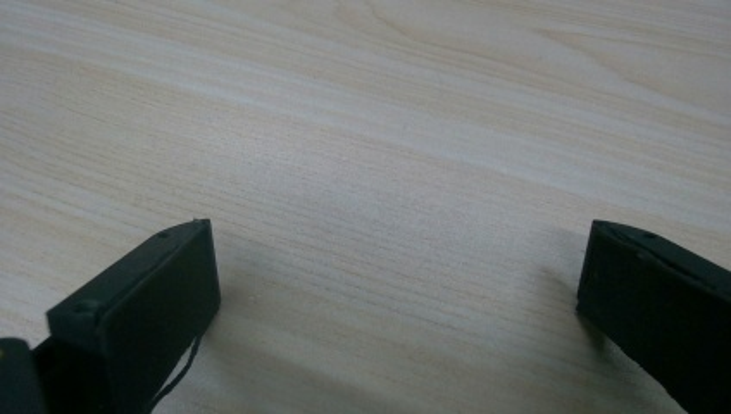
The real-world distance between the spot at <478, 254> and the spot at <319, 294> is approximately 4.5 centimeters.
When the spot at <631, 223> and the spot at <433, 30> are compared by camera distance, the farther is the spot at <433, 30>.
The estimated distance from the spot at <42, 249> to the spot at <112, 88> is 6.0 centimeters.
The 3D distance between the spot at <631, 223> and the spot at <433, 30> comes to 9.7 centimeters.
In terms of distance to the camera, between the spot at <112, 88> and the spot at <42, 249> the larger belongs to the spot at <112, 88>.
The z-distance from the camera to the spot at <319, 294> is 9.9 centimeters.
